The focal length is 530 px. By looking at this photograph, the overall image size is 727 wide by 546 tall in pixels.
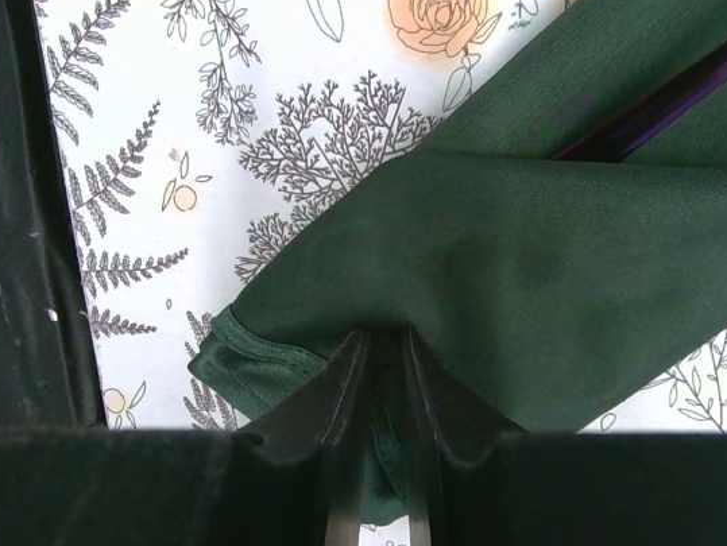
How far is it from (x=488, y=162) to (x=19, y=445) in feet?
0.365

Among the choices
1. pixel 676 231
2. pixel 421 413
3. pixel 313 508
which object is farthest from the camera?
pixel 676 231

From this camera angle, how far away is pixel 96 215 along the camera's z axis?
16.5 centimetres

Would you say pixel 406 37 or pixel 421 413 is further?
pixel 406 37

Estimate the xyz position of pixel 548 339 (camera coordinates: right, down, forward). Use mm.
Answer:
(47, 17, 132)

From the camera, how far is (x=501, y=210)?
125 millimetres

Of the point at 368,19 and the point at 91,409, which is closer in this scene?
the point at 368,19

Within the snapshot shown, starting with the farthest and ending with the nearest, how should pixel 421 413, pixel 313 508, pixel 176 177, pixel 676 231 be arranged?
pixel 176 177 → pixel 676 231 → pixel 421 413 → pixel 313 508

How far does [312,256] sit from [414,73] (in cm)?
5.6

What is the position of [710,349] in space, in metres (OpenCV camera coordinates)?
(0.098, 0.022, 0.143)

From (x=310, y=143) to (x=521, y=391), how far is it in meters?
0.089

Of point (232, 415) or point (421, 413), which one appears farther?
point (232, 415)

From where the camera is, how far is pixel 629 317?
0.420 ft

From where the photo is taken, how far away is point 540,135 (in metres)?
0.127

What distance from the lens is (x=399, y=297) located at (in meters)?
0.135

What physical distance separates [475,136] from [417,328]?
1.99 inches

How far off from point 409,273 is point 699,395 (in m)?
0.093

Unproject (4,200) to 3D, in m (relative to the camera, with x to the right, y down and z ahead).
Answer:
(-0.113, -0.023, 0.171)

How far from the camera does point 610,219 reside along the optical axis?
11.9cm

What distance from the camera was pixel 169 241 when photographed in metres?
0.163

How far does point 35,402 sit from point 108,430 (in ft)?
0.587

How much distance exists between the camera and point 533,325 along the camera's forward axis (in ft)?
0.431

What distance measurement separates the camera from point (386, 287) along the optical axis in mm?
135
